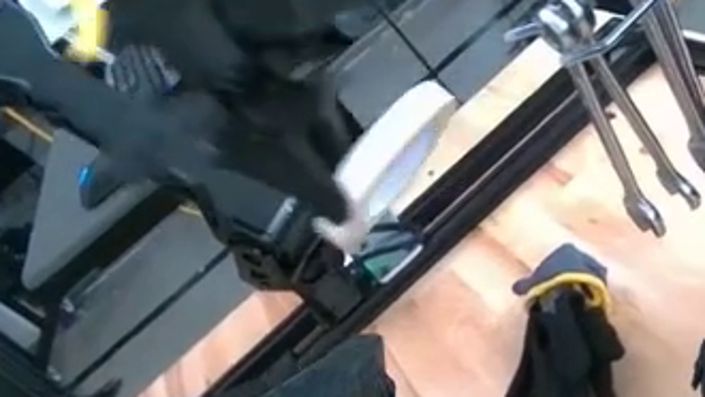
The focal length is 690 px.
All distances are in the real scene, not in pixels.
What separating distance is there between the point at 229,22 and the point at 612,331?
282 millimetres

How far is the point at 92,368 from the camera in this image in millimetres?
2827

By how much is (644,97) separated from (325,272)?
12.74 inches

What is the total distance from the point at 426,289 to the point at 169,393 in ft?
1.055

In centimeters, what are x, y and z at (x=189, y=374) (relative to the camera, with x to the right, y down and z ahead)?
(-16.8, 18.7, 76.4)

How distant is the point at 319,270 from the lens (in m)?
0.597

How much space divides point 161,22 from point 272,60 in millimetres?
54

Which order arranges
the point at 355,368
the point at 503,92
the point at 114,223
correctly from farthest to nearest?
1. the point at 114,223
2. the point at 503,92
3. the point at 355,368

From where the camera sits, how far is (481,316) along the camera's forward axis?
541mm

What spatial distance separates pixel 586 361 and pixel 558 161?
25.9 centimetres

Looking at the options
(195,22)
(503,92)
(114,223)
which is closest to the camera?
(195,22)

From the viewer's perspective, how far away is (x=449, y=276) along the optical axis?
60.1 centimetres

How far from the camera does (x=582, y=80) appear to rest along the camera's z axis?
0.268m

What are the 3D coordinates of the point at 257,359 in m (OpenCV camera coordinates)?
(-0.087, 0.154, 0.676)

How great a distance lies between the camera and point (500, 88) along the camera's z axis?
767 millimetres

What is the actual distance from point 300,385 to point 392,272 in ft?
1.786

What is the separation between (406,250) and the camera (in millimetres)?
633

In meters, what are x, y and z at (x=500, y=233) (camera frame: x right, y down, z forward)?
(0.131, 0.031, 0.595)

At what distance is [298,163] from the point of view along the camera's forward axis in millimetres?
345

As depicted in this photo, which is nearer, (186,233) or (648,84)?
(648,84)

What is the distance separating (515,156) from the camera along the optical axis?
64.3 cm

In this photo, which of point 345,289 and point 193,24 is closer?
point 193,24

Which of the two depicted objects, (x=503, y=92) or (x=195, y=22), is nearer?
(x=195, y=22)
